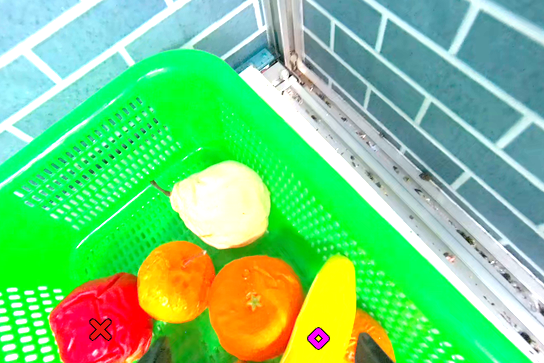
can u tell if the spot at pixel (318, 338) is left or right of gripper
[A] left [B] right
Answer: B
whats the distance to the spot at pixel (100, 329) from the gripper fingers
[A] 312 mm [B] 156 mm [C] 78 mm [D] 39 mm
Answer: B
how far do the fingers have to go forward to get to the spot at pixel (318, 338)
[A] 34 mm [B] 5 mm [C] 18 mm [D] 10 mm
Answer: A
